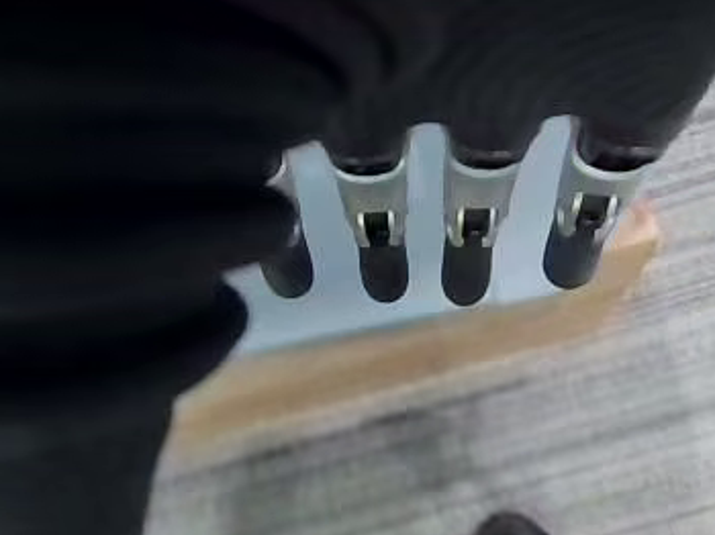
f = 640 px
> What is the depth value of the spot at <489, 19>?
around 7.9 cm
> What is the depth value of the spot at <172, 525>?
around 58.1 cm
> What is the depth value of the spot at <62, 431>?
around 12.3 cm
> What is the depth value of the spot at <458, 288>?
around 20.2 cm
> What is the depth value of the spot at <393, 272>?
around 18.9 cm
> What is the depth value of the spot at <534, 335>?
around 55.5 cm
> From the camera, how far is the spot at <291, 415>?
around 59.3 cm
